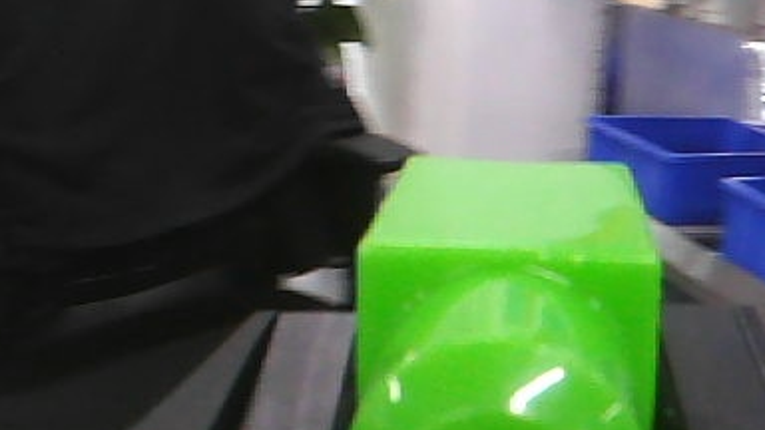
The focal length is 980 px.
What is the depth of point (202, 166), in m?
1.48
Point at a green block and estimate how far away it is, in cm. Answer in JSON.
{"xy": [505, 257], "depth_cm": 9.4}
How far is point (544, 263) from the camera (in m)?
0.09
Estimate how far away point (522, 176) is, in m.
0.12
